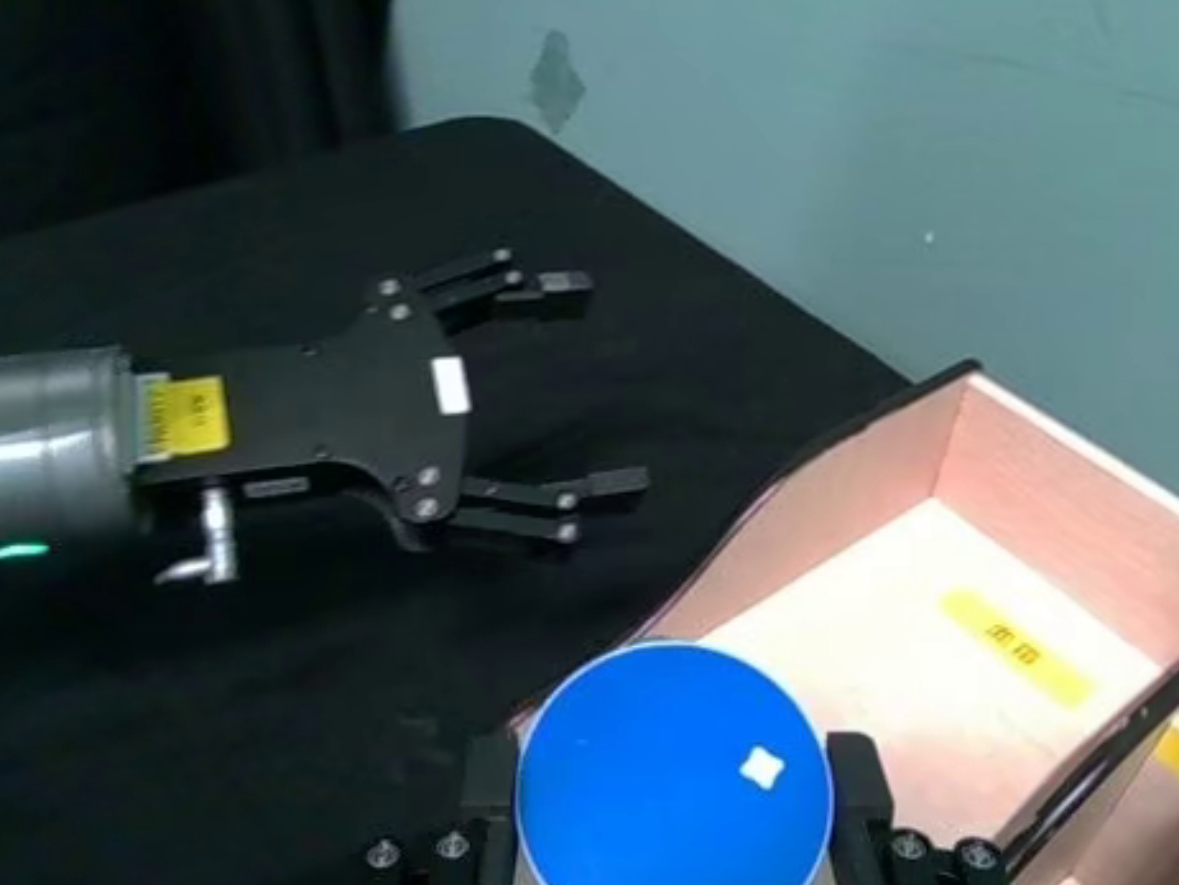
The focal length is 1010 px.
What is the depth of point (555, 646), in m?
0.407
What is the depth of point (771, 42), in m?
0.537
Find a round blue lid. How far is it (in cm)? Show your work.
Location: (674, 779)
Opposite edges: (516, 798), (830, 798)
Span in pixels = 830 − 516 = 314 px
Actual span ≈ 4.6 cm
Depth = focal length × actual span ÷ span in pixels = 1010 × 4.6 ÷ 314 = 14.8 cm
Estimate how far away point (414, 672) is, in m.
0.396
